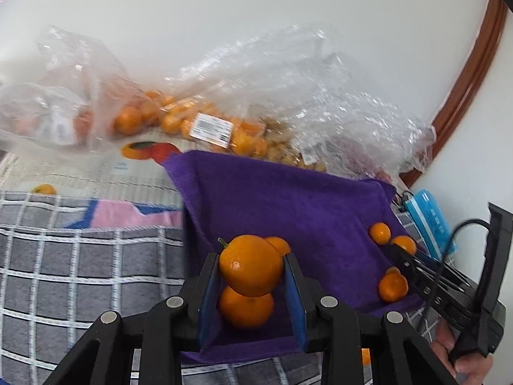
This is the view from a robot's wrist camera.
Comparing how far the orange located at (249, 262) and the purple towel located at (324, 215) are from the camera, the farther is the purple towel.
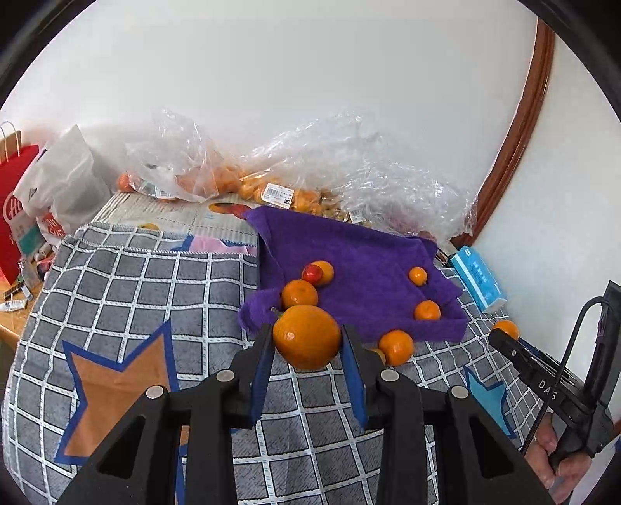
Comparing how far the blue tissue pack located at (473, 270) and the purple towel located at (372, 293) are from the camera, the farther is the blue tissue pack.
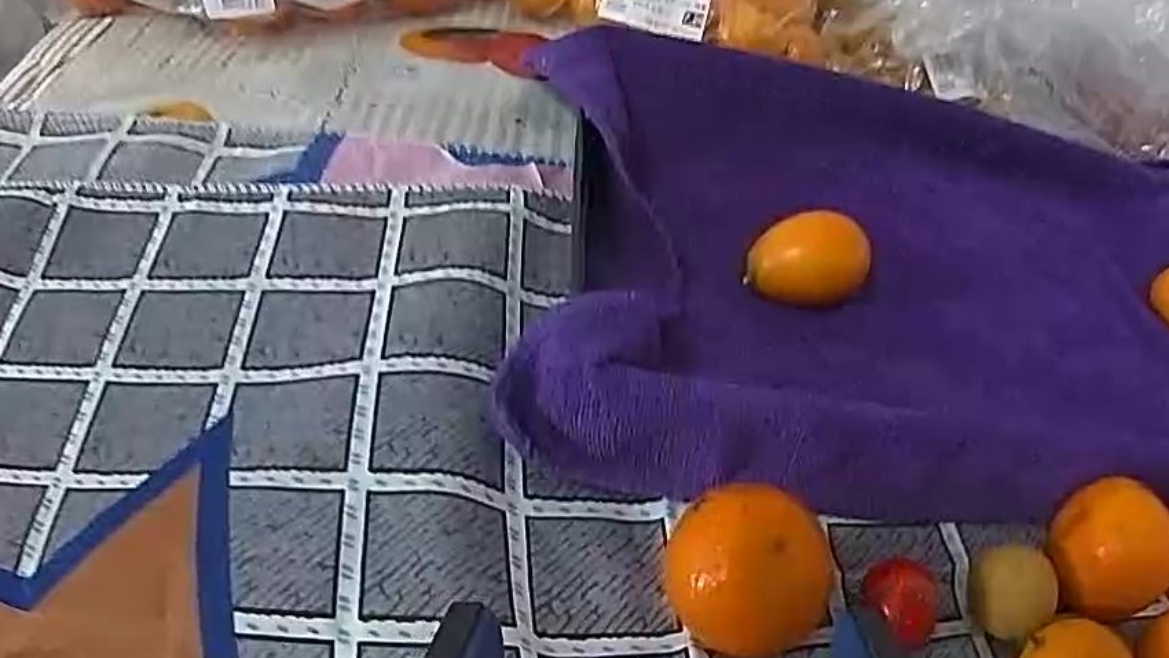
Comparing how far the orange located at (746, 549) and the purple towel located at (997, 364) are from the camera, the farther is the purple towel.
